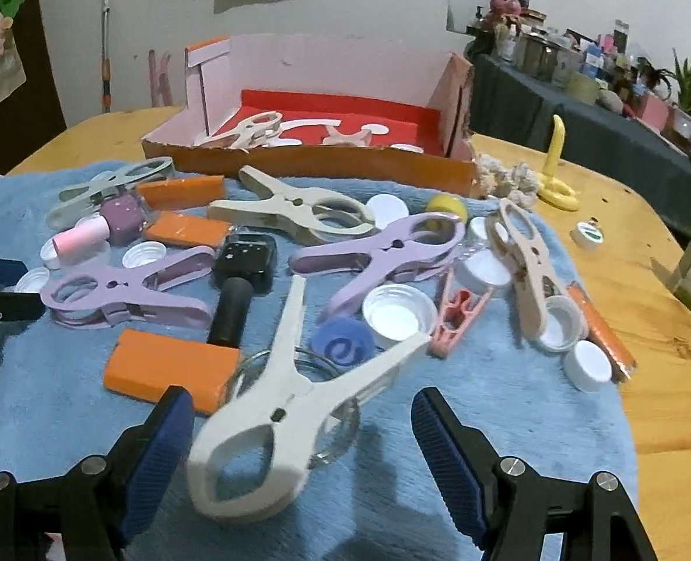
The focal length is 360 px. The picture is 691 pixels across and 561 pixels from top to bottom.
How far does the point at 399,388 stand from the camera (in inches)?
6.58

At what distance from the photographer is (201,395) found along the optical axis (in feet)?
0.460

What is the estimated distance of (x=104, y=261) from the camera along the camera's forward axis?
0.668ft

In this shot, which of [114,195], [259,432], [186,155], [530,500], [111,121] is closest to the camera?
[530,500]

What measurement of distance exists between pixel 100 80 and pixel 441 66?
5.169 feet

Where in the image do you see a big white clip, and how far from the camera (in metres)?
[292, 403], 0.134 metres

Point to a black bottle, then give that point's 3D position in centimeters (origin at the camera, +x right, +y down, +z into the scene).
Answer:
(239,281), at (-5.6, 0.1, 18.7)

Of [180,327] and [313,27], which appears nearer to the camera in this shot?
[180,327]

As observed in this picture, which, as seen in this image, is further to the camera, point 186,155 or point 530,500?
point 186,155

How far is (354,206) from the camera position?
235 millimetres

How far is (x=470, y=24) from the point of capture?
0.997 metres

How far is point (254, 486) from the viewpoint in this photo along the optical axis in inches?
4.99

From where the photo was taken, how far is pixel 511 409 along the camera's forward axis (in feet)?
0.527

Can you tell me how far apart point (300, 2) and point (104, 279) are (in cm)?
127.2

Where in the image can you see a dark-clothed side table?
(595,119)

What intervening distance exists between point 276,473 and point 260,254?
0.123 meters

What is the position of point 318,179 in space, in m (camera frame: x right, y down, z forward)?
(-0.019, -0.074, 0.257)

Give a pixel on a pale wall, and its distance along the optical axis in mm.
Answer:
[361, 2], 977 mm

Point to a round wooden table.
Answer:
(664, 299)

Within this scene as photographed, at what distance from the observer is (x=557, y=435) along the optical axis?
150mm

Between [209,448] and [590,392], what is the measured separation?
20.1 centimetres

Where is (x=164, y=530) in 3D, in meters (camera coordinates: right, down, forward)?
(-0.070, 0.101, 0.105)
